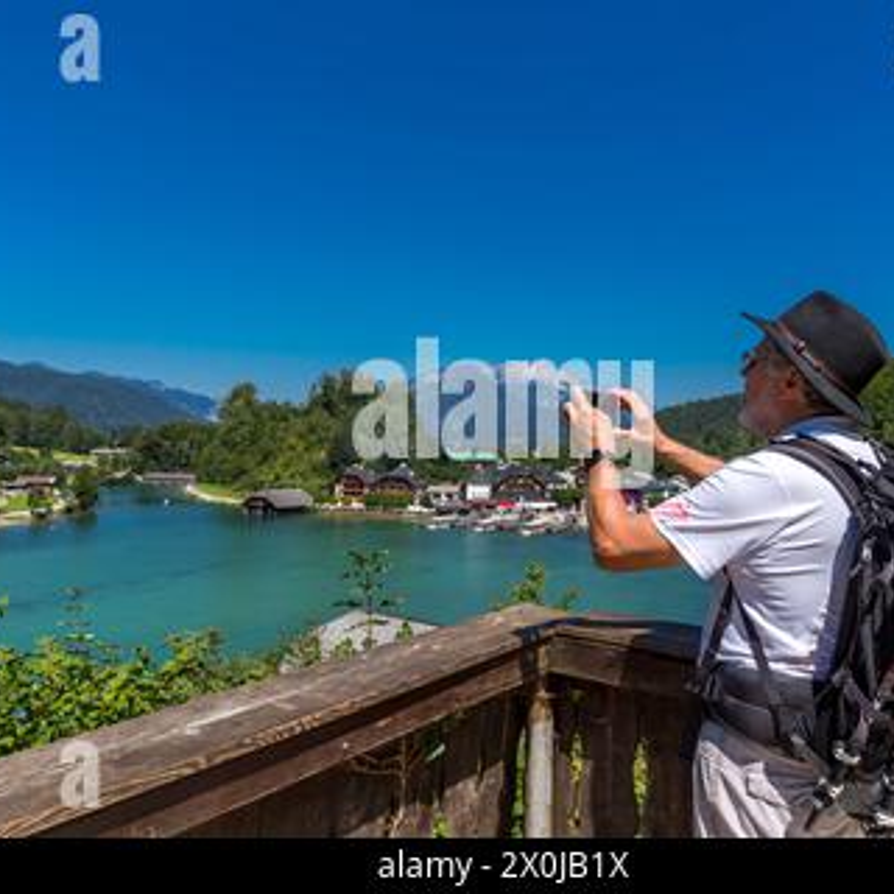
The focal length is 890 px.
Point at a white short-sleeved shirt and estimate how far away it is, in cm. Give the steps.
Pixel: (772, 548)
Endpoints: (778, 671), (780, 437)
Span in the image = √((780 - 778)² + (671 - 437)²) = 234 px
Actual span ≈ 44.2 cm
Depth = focal length · actual span / span in the image = 890 · 44.2 / 234 = 168.1 cm
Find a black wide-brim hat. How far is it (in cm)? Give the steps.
Pixel: (831, 347)
Endpoints: (789, 308), (867, 412)
Span in the image = √((867 - 789)² + (412 - 308)²) = 130 px
Actual span ≈ 26.9 cm
Depth = focal length · actual span / span in the image = 890 · 26.9 / 130 = 184.2 cm
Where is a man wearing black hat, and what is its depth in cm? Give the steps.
Pixel: (755, 554)
Endpoints: (738, 833), (766, 325)
Span in the image = √((766 - 738)² + (833 - 325)²) = 509 px
Actual span ≈ 99.1 cm
Depth = focal length · actual span / span in the image = 890 · 99.1 / 509 = 173.3 cm
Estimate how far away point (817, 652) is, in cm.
167.4
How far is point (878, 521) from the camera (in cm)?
156.8
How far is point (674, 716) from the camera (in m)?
2.198
